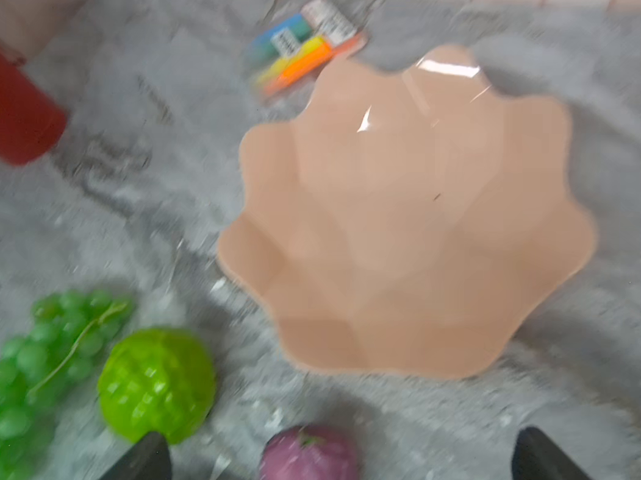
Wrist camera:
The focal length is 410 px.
If the purple ball at pixel [311, 455] and the bumpy lime-green ball at pixel [157, 382] got mixed up and traded places, where would the purple ball at pixel [311, 455] sit relative to the bumpy lime-green ball at pixel [157, 382] afterward, right or left?
left

An arm moving in from the image's left side grabs the first object it reaches horizontally. Which is it, the bumpy lime-green ball at pixel [157, 382] or the purple ball at pixel [311, 455]?
the bumpy lime-green ball

